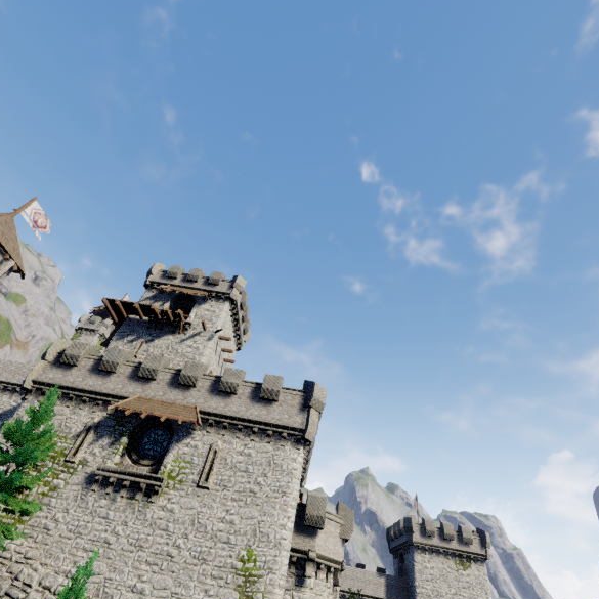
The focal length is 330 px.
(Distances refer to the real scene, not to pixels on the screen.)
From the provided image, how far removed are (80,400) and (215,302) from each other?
16.7 meters

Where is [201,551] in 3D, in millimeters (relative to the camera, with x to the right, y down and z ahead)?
(-5298, 13622, 17561)

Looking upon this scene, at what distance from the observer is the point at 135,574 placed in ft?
55.0

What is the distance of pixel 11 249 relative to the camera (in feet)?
112

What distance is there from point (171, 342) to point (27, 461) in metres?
16.5

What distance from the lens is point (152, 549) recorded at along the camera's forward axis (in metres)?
17.5

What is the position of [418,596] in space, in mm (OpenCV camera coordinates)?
(14937, 37580, 40799)

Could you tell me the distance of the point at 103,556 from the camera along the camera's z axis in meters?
17.2

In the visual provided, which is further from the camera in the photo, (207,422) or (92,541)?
(207,422)

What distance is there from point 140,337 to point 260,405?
17324 mm

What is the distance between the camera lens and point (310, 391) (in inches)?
924

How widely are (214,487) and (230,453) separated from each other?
2124mm

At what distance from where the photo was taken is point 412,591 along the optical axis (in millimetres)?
41801

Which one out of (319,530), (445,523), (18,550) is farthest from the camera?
(445,523)

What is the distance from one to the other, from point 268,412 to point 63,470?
1270 centimetres

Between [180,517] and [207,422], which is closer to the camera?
[180,517]

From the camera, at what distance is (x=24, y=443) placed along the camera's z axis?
17.2 m

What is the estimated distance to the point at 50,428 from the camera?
59.7 ft

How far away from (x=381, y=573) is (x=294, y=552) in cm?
3309

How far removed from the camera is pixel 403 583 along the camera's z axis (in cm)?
4352

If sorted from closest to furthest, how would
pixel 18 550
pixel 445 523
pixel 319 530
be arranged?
pixel 18 550
pixel 319 530
pixel 445 523

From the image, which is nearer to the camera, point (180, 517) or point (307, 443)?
point (180, 517)

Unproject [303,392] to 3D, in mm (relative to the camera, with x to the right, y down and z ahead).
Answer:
(285, 6906, 23876)
